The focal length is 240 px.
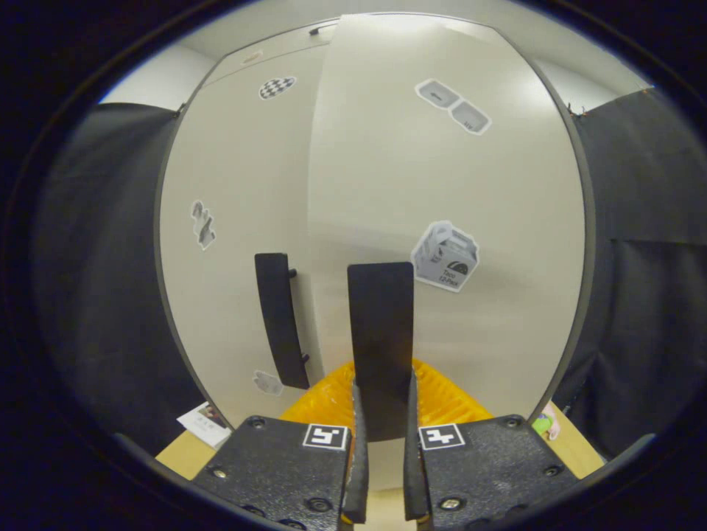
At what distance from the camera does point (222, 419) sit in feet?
1.00

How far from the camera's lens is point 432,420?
0.07 meters

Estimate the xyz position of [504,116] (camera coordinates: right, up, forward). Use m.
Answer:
(0.136, 0.165, 0.148)

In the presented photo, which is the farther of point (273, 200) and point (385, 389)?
point (273, 200)

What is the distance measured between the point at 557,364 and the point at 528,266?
5.79 inches

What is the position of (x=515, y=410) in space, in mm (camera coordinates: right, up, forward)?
(190, -203, 185)

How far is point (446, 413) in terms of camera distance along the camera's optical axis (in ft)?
0.25

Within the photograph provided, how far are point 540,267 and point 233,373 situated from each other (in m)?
0.38

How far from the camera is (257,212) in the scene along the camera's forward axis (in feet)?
0.69

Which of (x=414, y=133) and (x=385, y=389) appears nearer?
(x=385, y=389)

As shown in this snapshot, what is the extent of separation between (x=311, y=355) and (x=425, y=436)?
0.18 metres

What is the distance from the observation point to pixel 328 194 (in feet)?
0.58

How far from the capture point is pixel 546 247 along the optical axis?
168 mm

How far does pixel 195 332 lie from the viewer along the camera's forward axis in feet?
0.83

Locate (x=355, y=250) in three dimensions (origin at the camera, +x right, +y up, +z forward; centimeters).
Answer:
(0.1, 1.3, 18.0)

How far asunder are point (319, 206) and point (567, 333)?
0.29 m

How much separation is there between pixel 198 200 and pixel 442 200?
259mm

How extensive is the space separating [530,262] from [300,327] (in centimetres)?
23.0

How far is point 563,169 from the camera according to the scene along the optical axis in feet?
0.49

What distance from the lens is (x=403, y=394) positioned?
0.12 metres
